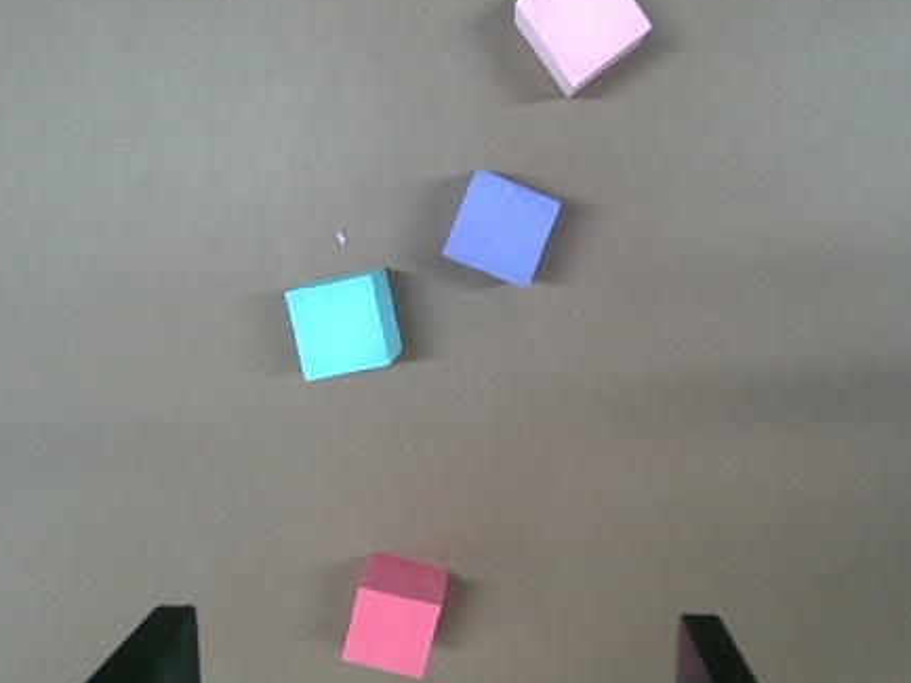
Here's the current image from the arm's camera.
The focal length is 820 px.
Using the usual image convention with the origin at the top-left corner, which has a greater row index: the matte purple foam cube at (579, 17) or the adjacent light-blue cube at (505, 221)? the adjacent light-blue cube
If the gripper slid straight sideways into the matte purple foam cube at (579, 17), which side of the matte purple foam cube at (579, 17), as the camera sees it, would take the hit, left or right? left
